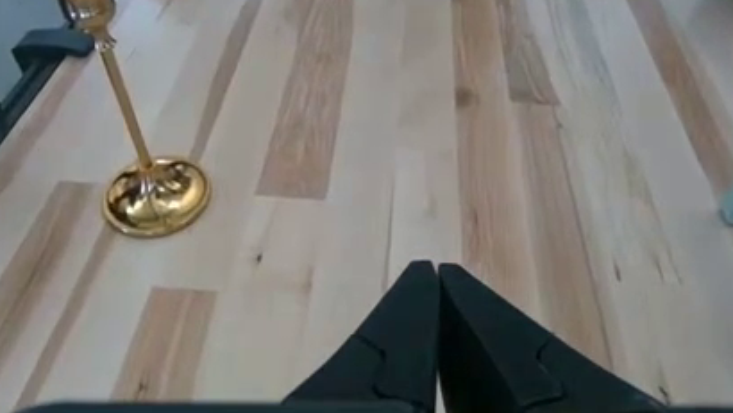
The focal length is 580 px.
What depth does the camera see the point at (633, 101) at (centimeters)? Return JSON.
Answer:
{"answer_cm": 44.5}
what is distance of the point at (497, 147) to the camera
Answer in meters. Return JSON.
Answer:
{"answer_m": 0.406}
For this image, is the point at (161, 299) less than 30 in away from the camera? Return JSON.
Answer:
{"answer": true}
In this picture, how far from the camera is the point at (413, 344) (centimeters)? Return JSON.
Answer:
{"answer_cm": 7.3}
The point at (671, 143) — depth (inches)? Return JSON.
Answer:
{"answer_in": 16.3}
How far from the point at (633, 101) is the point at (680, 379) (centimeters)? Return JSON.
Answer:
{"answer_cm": 23.2}
